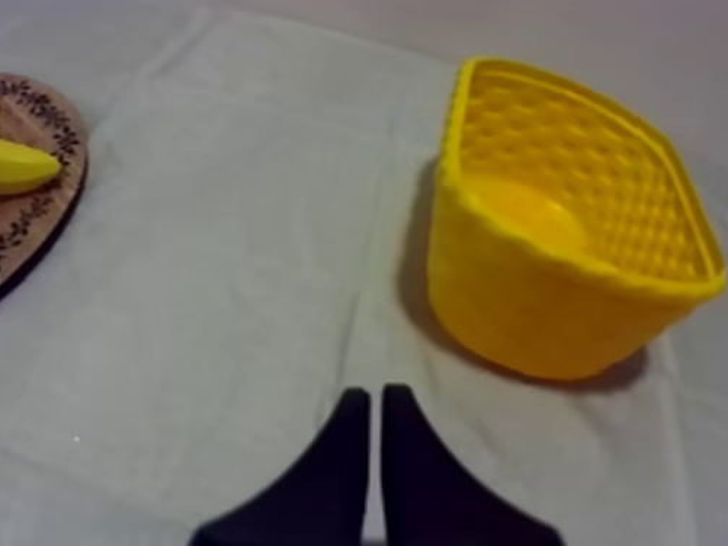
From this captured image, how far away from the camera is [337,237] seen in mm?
365

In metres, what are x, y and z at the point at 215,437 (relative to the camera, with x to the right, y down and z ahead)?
(-0.070, 0.077, 0.252)

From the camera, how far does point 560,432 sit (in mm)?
299

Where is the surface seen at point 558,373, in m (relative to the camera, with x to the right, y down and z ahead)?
(0.114, 0.060, 0.315)

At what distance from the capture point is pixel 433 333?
328 millimetres

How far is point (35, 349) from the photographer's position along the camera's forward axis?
0.26 metres

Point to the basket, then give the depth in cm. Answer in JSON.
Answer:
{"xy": [564, 218], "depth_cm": 43.1}

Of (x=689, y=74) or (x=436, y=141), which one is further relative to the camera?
(x=689, y=74)

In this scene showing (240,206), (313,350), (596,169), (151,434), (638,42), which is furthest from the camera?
(638,42)

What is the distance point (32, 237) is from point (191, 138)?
157 mm

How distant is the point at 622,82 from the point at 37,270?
611 mm

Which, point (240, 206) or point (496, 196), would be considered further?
point (496, 196)

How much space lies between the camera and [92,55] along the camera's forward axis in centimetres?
45.8

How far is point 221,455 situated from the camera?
0.25m

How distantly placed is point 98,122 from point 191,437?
270mm

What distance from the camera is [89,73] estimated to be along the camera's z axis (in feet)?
1.43

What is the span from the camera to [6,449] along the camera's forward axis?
0.22 m

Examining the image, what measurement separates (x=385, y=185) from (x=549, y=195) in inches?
5.50
